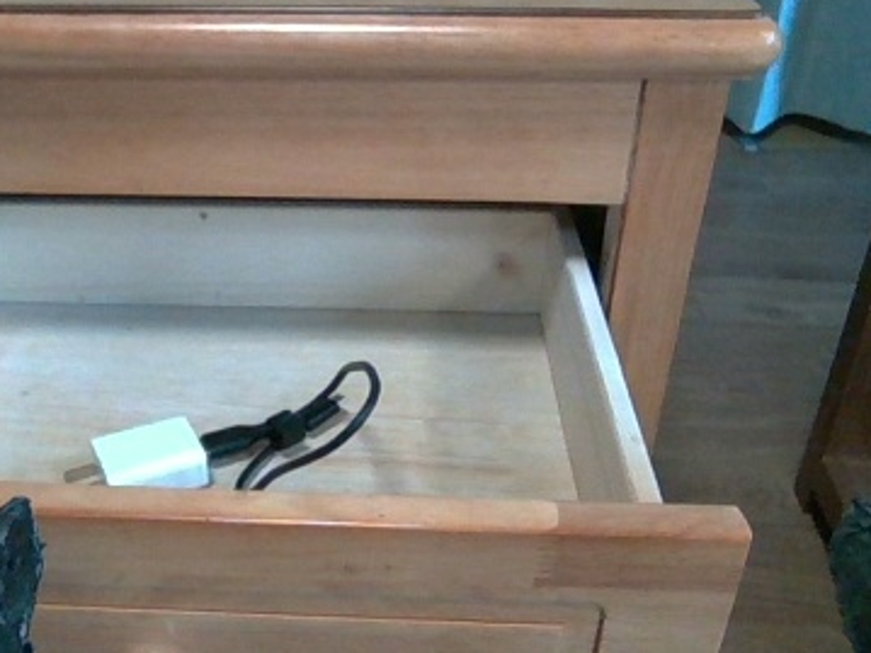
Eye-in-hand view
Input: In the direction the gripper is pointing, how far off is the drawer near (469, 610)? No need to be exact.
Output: 14 cm
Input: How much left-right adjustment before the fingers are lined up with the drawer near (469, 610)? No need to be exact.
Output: right: 3 cm
